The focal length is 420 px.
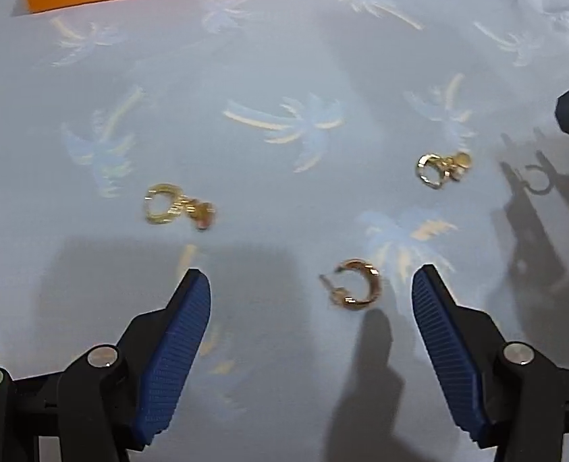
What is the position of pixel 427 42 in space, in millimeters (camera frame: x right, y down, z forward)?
(84, -108, 214)

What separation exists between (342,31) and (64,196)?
0.166 m

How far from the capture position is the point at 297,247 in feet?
0.492

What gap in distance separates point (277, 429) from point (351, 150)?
0.115m

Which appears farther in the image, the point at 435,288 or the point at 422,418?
the point at 422,418

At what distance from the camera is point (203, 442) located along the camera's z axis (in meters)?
0.118

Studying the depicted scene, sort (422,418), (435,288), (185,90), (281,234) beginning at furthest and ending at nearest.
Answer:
(185,90) → (281,234) → (422,418) → (435,288)

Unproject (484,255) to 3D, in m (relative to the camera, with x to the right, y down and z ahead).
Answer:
(0.081, 0.012, 0.155)

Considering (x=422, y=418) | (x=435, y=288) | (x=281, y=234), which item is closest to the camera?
(x=435, y=288)

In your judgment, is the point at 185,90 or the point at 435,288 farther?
the point at 185,90

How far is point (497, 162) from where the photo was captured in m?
0.178

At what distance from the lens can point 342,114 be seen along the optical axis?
0.181m

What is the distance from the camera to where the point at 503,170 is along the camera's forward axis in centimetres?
17.6

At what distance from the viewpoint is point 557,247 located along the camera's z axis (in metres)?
0.159

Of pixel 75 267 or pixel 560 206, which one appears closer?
pixel 75 267

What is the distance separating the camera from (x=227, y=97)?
17.8 centimetres

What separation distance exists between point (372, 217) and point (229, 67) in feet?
0.327

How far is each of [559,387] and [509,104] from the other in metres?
0.182

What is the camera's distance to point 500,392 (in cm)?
7.1

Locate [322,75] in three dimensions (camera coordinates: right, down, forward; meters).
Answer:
(0.018, -0.075, 0.191)

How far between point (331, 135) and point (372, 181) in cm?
2.8

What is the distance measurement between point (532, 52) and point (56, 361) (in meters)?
0.309

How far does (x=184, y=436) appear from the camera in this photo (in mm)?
118
